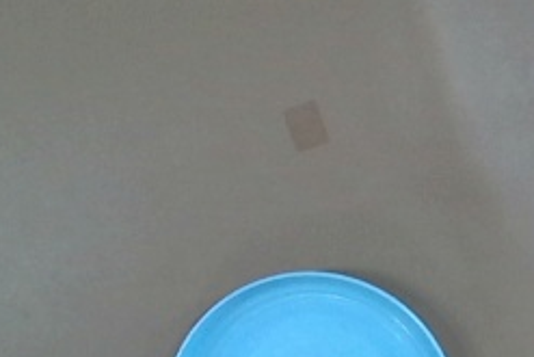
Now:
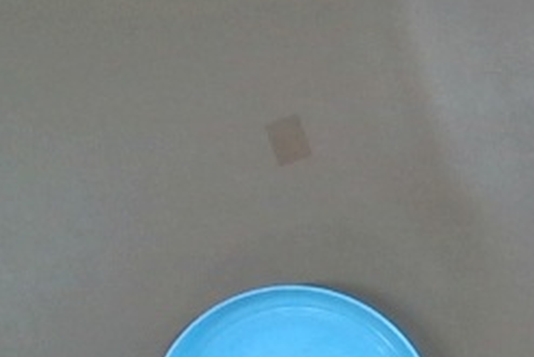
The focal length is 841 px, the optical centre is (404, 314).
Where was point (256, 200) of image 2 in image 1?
[273, 186]
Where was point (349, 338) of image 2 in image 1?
[366, 325]
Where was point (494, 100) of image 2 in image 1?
[512, 85]
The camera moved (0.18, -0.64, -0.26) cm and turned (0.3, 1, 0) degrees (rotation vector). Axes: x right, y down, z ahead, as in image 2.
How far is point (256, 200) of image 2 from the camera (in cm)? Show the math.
Same point in image 1: (273, 186)
Lens distortion: small
Corrected for the turn = (273, 186) rotated by (-0.3, -1, 0) degrees = (258, 190)
Disparity in y = 190 − 200 = -10 px
Pixels from centre = 190 − 314 = -124 px
Depth = (focal length × move down − pixels from centre × move ahead) / disparity = (841 × (-0.64) − (-124) × (-0.26)) / (-10) = (-538.24 − 32.24) / (-10) = -570.48 / (-10) = 57.0 cm
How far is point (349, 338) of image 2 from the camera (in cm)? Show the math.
Same point in image 1: (366, 325)
Lens distortion: small
Corrected for the turn = (366, 325) rotated by (-0.3, -1, 0) degrees = (351, 329)
Disparity in y = 329 − 338 = -9 px, too small to triangulate
Depth by eye ≈ 57.5 cm
